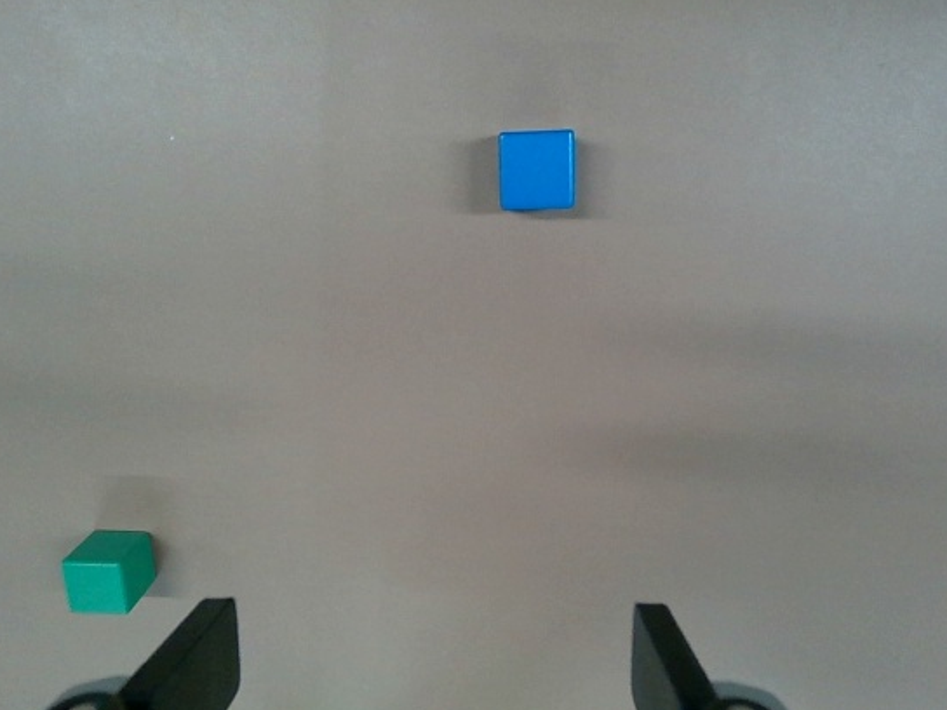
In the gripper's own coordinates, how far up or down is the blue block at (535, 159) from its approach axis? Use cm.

Shift 16.7cm up.

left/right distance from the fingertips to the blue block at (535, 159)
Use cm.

Probably 4.5cm to the right.

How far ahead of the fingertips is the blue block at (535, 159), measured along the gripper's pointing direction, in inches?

Approx. 11.6in.

